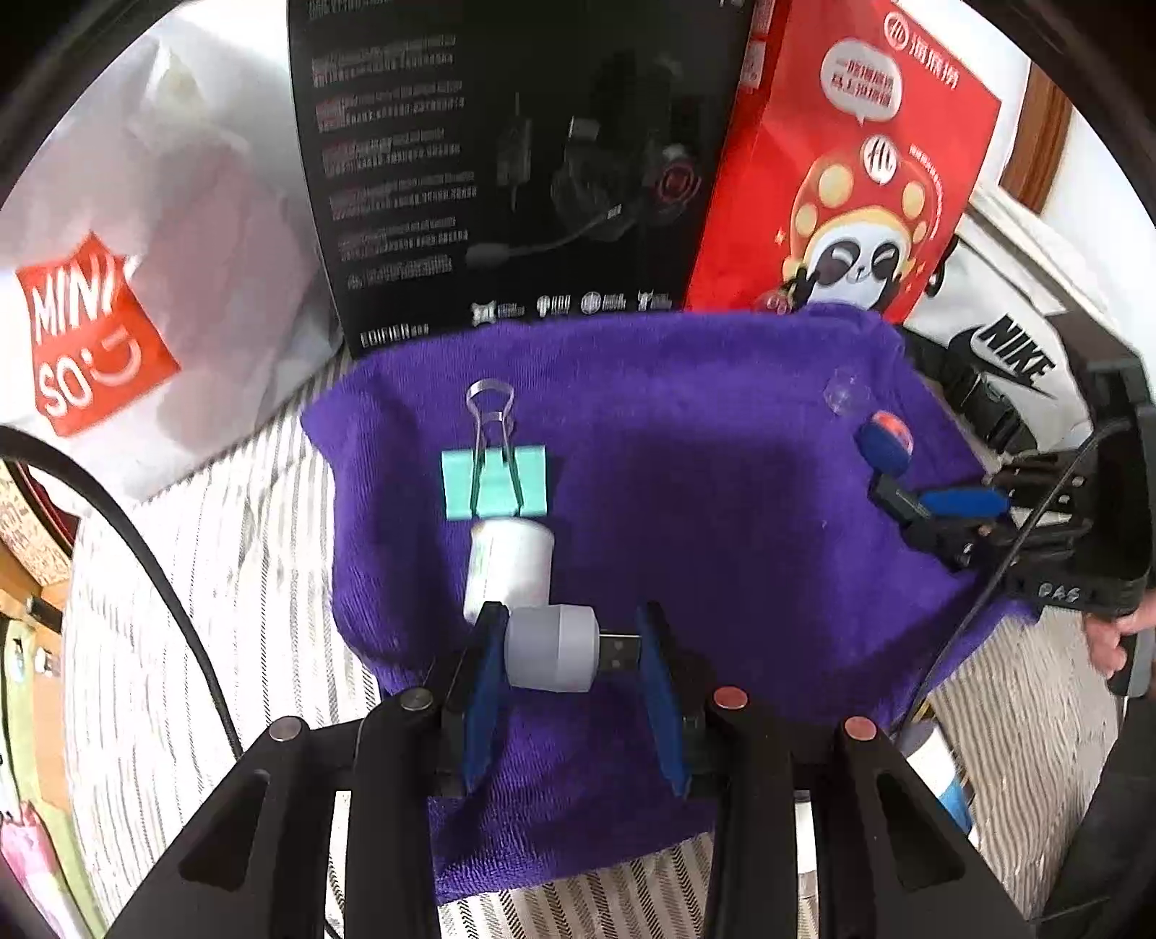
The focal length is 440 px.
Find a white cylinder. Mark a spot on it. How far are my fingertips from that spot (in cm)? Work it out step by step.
Where the fingertips would meet: at (570, 616), depth: about 13.1 cm
White cylinder: at (511, 555), depth: about 14.3 cm
Forward = object depth - fingertip depth = 14.3 - 13.1 = 1.2 cm
Right of the fingertips: about -1.9 cm
Down from the fingertips: about -1.7 cm
Total distance = sqrt(forward^2 + right^2 + down^2) = sqrt(1.2^2 + (-1.9)^2 + (-1.7)^2) = 2.8 cm
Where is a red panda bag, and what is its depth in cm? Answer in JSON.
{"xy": [844, 184], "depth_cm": 17.4}
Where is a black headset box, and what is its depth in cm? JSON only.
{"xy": [499, 157], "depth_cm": 15.6}
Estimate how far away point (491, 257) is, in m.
0.202
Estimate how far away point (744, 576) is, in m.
0.175
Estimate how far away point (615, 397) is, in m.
0.217
